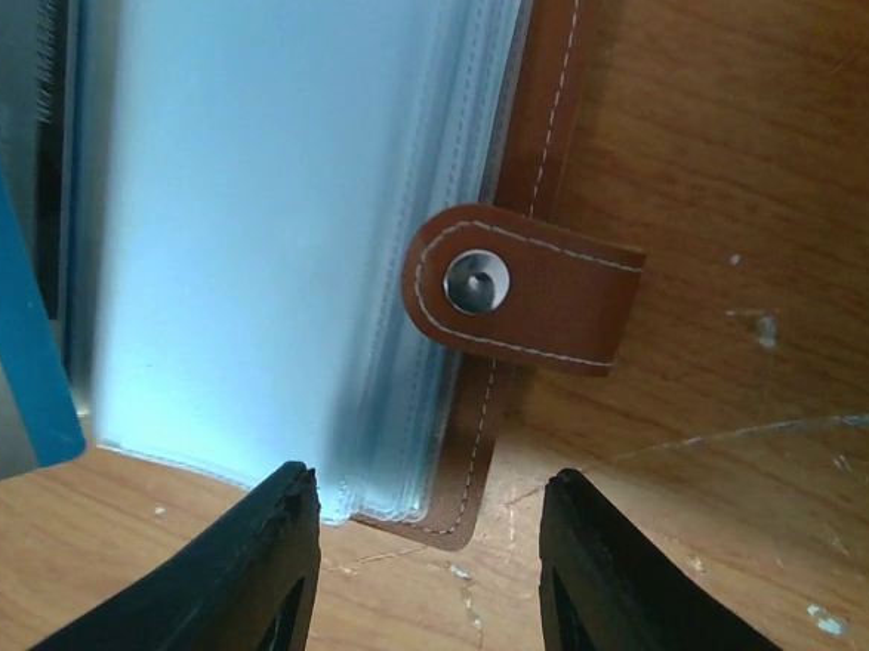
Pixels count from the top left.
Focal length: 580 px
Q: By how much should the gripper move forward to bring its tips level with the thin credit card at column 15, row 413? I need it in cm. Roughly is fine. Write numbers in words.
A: One centimetre.
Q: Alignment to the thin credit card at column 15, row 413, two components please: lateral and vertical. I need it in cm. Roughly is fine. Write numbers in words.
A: Eight centimetres left; one centimetre up.
